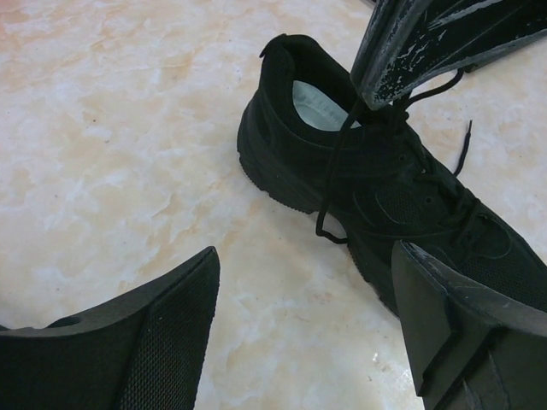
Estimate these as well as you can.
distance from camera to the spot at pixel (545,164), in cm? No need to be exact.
35

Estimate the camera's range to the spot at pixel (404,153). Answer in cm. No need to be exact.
22

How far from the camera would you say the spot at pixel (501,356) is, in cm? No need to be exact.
6

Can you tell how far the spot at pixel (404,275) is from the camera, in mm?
127

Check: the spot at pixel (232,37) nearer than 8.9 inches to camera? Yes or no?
no

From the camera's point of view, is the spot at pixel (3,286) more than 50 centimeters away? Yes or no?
no

